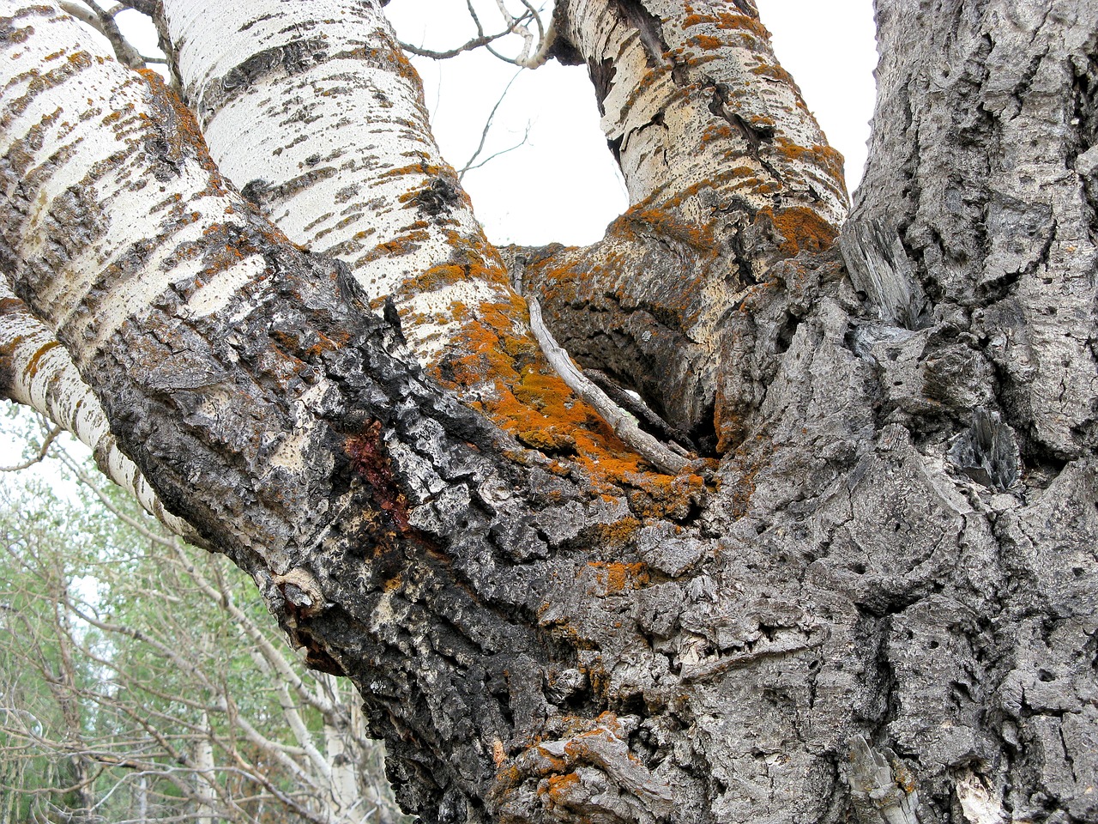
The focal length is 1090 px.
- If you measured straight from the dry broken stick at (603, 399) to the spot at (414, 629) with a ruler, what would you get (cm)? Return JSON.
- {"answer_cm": 33.8}
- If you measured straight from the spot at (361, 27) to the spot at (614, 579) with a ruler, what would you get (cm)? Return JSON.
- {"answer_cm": 81.4}
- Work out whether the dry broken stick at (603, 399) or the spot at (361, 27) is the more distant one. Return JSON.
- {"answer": "spot at (361, 27)"}
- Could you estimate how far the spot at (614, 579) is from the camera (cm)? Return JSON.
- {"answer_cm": 95.8}
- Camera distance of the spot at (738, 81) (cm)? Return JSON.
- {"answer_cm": 145.2}
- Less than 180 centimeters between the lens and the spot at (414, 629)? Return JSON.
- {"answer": true}
